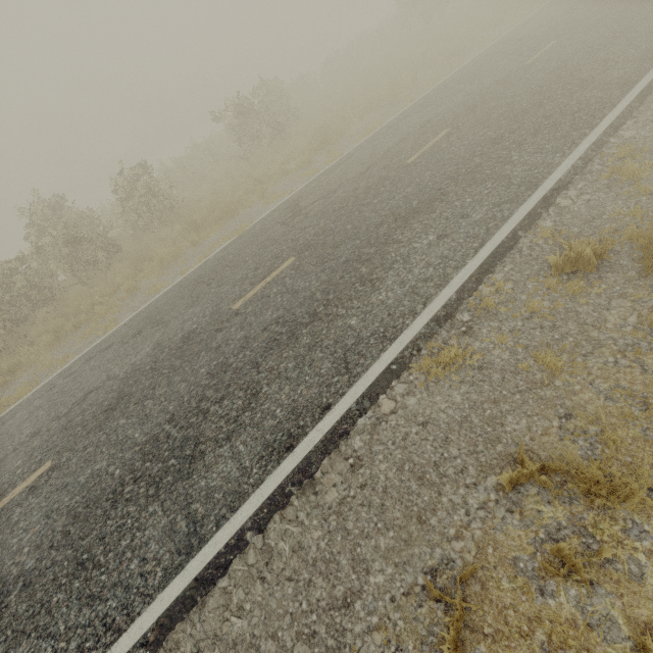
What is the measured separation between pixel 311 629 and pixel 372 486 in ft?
4.37

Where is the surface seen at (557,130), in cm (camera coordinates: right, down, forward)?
(484, -411, 684)

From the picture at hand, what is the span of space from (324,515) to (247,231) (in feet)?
27.7

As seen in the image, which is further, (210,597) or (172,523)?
(172,523)

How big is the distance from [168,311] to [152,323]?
472mm

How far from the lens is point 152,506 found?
4.26 metres

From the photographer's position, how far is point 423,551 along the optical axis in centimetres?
301

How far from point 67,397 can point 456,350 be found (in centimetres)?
790

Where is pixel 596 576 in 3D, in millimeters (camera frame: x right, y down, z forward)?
(2063, 1915, 2496)

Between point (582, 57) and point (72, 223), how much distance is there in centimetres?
1879

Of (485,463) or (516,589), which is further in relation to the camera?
(485,463)

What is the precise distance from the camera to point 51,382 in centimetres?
805

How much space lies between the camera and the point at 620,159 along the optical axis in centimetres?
571

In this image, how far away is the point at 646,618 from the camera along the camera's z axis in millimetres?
2273

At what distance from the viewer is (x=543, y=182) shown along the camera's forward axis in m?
5.87

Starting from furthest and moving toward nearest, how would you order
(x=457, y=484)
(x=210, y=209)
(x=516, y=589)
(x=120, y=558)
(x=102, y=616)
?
(x=210, y=209)
(x=120, y=558)
(x=102, y=616)
(x=457, y=484)
(x=516, y=589)

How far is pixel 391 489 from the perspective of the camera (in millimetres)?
3490

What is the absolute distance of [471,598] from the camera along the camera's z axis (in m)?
2.68

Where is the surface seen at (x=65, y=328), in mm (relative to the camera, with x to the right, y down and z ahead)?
(-7928, 47, 9930)

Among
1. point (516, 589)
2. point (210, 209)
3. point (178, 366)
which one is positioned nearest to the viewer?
point (516, 589)

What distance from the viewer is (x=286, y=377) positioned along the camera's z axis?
494 cm

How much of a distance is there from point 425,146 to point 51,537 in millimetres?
10945

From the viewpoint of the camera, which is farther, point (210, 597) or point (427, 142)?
point (427, 142)
